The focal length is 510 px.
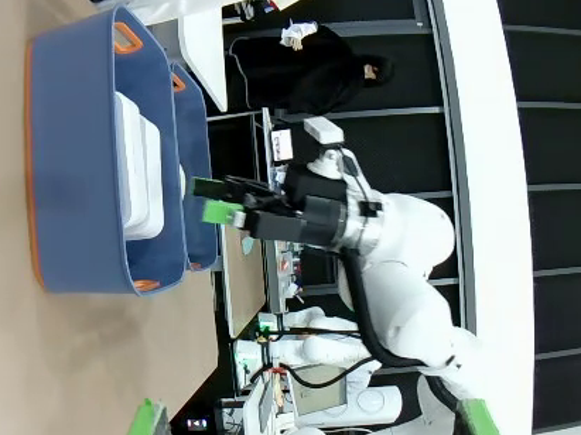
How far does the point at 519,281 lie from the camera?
419.3 centimetres

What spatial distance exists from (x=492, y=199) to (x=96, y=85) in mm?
4320

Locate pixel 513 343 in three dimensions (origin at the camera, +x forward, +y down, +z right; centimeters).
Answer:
(416.3, 109.0, 200.7)

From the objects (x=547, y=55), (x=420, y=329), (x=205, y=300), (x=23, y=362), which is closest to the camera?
(x=23, y=362)

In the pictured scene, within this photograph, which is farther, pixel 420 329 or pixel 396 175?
pixel 396 175

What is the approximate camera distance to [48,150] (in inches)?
17.25

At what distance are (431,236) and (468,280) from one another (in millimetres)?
4112

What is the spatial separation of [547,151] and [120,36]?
443.6cm

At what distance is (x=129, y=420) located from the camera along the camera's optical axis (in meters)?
0.597

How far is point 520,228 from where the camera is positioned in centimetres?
421.9

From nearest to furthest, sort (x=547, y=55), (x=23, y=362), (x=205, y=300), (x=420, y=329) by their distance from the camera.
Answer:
(x=23, y=362)
(x=420, y=329)
(x=205, y=300)
(x=547, y=55)

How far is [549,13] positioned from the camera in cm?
422.9

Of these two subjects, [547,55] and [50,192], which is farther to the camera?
[547,55]

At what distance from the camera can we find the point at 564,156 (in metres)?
4.163

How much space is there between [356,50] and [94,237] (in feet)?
15.957

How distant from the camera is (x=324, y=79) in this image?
3288 millimetres

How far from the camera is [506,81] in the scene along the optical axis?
4296 millimetres

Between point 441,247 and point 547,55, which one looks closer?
point 441,247

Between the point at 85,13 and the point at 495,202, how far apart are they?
13.825 ft

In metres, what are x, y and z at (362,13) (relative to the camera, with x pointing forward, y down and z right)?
(4.903, -2.096, 0.713)

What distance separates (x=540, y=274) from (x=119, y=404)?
14.233ft

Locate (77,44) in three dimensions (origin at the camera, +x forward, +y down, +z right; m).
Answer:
(0.437, -0.168, -0.199)

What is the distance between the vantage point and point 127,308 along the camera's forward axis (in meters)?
0.667
